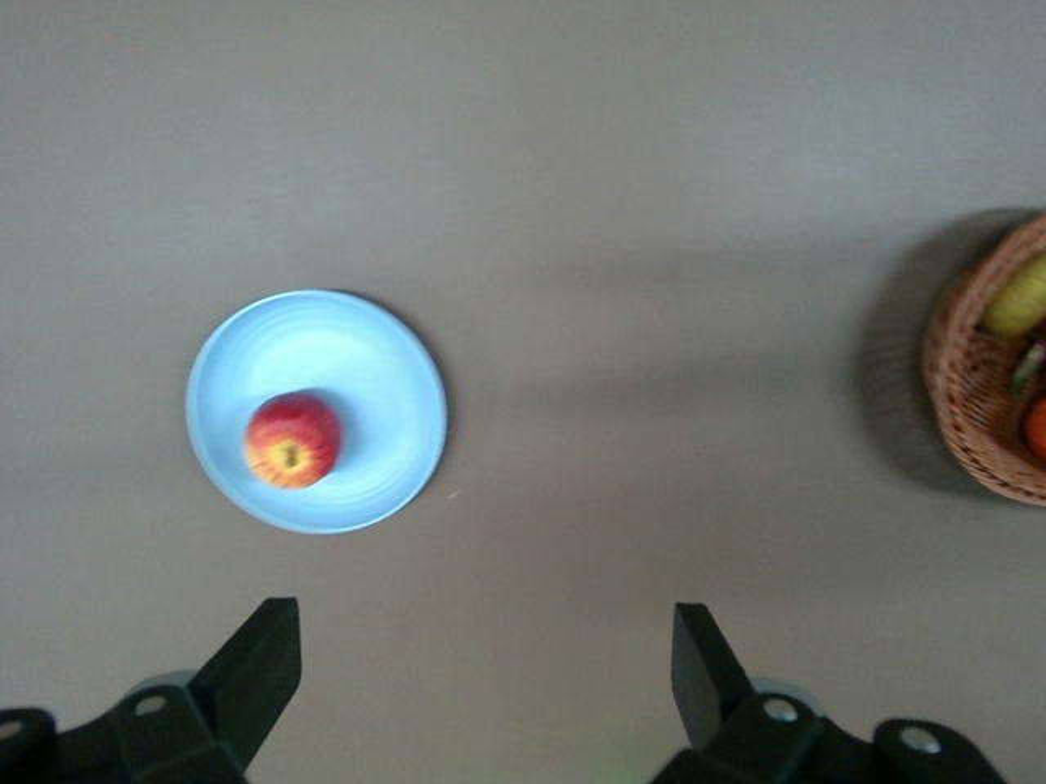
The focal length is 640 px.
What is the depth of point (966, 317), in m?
0.465
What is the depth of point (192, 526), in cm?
54.0
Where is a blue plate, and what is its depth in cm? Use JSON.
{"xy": [368, 376], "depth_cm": 50.9}
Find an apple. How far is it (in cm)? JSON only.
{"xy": [293, 441], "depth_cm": 45.9}
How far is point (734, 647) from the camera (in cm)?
59.7
